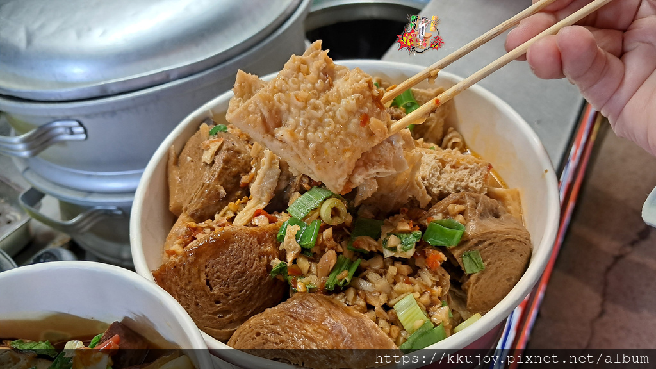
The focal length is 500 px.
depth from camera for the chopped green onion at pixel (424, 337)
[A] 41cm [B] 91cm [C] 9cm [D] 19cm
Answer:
[D] 19cm
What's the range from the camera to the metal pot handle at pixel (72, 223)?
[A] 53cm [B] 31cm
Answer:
[B] 31cm
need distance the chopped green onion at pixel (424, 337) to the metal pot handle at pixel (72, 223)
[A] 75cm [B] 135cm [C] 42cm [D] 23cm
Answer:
[D] 23cm
